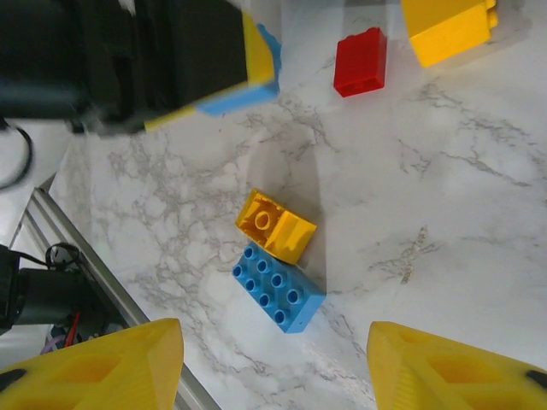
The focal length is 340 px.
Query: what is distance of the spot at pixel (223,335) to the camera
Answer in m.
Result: The camera is 0.264 meters from the spot at pixel (223,335).
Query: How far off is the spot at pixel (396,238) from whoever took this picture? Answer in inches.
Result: Roughly 7.9 inches from the viewpoint.
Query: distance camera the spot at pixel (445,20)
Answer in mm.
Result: Its depth is about 181 millimeters.
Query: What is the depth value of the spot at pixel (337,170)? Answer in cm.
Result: Depth: 23.7 centimeters.
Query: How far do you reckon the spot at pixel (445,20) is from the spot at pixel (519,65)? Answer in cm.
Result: That's roughly 4.7 centimeters.
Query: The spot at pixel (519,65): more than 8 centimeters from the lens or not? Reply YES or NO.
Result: YES.
